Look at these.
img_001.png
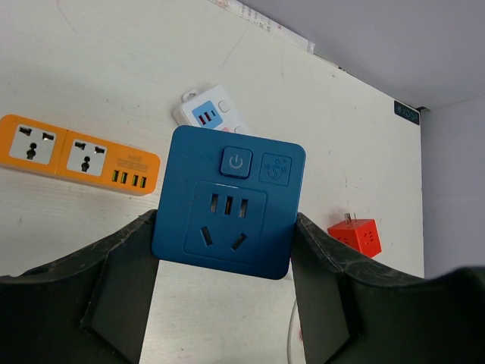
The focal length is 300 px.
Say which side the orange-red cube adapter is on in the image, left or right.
Right

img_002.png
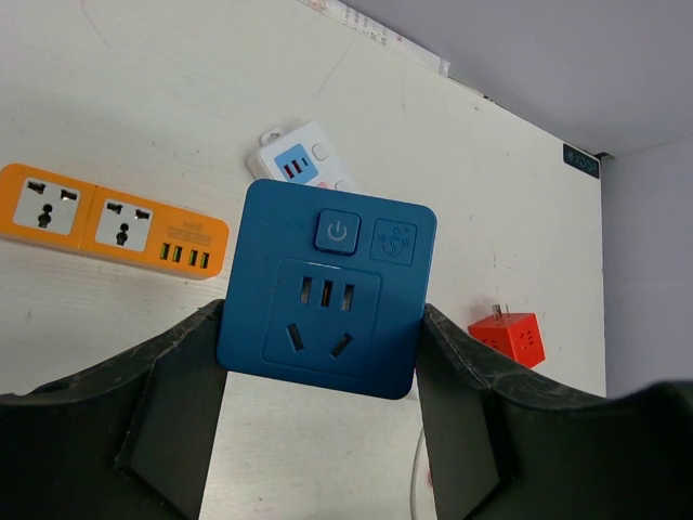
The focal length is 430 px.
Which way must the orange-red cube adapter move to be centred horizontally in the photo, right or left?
Left

